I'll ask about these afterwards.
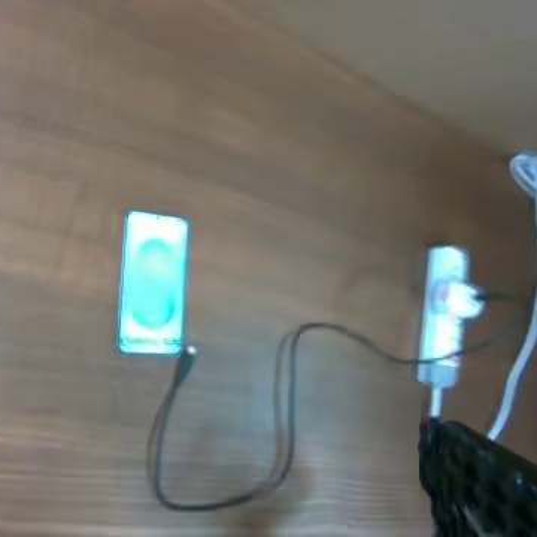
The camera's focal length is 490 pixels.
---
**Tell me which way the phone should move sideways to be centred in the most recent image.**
Right.

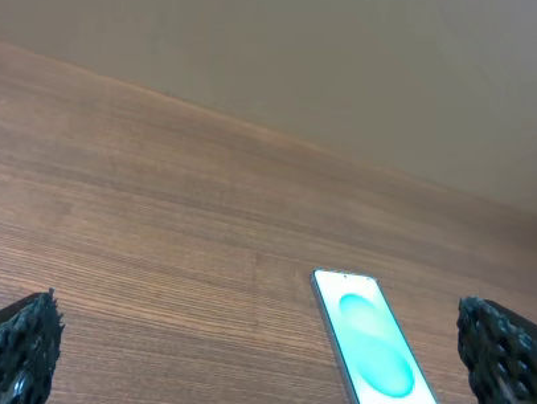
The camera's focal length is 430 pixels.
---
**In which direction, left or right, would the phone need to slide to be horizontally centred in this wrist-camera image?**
Left.

